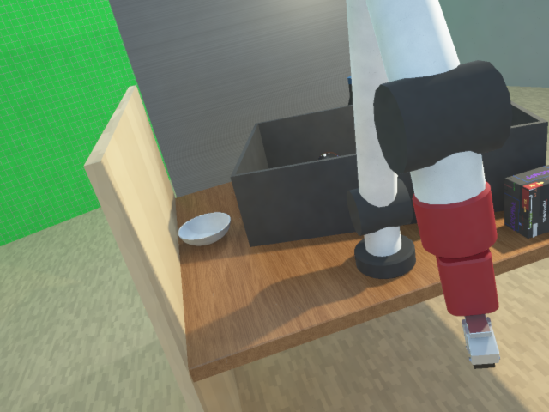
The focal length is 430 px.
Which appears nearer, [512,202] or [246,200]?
[512,202]

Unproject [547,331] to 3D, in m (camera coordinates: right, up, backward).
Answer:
(0.885, -0.407, -1.399)

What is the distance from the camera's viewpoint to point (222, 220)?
1.060 meters

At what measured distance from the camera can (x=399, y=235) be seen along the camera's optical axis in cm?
74.9

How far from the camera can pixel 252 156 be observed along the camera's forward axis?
1.086m

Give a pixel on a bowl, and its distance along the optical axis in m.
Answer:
(205, 228), 1.068 m

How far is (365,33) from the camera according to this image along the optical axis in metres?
0.527

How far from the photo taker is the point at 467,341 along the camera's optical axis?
42.3 centimetres

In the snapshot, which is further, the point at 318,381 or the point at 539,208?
the point at 318,381

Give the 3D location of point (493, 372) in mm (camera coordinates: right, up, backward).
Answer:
(664, -503, -1309)

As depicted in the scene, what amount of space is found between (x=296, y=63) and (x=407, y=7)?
48.19 inches

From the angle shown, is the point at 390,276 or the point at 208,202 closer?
the point at 390,276

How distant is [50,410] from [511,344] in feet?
5.286

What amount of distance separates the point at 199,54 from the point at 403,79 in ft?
4.033

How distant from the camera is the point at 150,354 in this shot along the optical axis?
5.632 ft

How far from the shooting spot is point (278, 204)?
0.900 m

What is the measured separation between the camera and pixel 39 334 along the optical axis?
2.014 metres

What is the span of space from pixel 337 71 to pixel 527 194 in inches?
40.04
